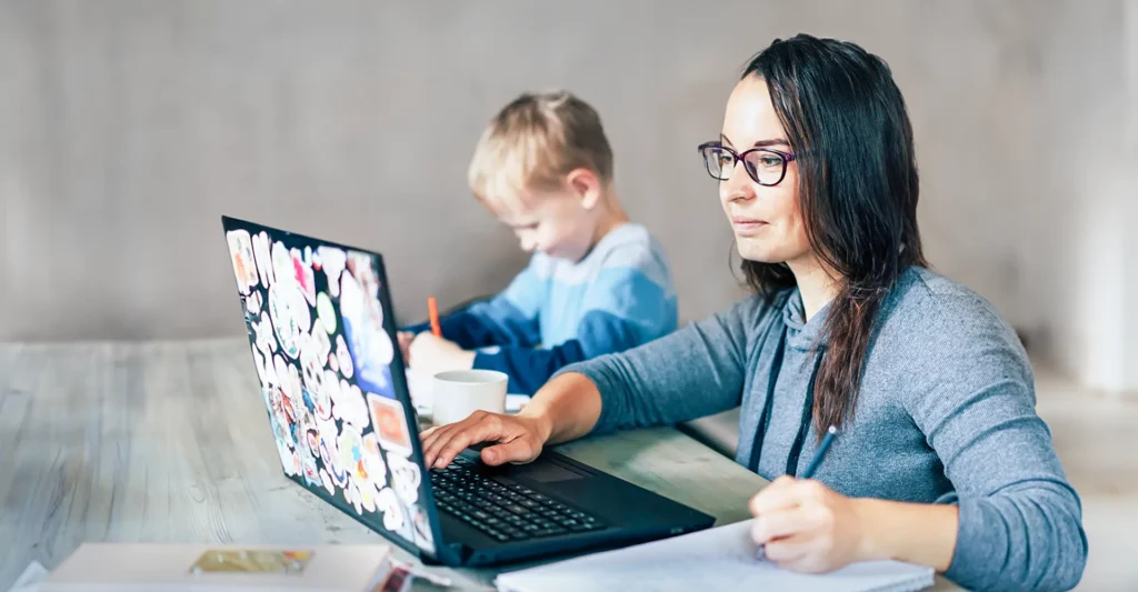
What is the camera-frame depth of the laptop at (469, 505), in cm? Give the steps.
Edge pixels: (225, 218), (639, 543)
True size parallel to the image plane ≈ 39.9 cm
Apparent size = √((639 - 225)² + (543 - 218)²) = 526 px
Focal length ≈ 1090 px
Distance = focal length · true size / apparent size = 1090 · 39.9 / 526 = 82.7 cm
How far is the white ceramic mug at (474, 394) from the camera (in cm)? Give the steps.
Edge pixels: (431, 397), (506, 397)
True size parallel to the image plane ≈ 8.2 cm
Apparent size = 506 - 431 = 75 px
Distance = focal length · true size / apparent size = 1090 · 8.2 / 75 = 119.2 cm
